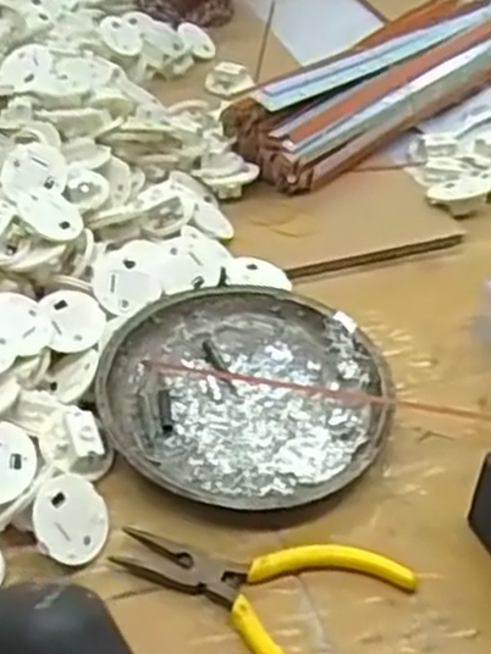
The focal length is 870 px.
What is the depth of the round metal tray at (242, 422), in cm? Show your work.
Opposite edges: (92, 393), (393, 393)
Actual span ≈ 15.4 cm
Span in the image = 393 - 92 = 301 px
Depth = focal length × actual span / span in the image = 870 × 15.4 / 301 = 44.5 cm
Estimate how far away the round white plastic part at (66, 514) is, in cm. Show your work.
Opposite edges: (72, 473), (72, 567)
Actual span ≈ 4.2 cm
Span in the image = 567 - 473 = 94 px
Depth = focal length × actual span / span in the image = 870 × 4.2 / 94 = 38.9 cm
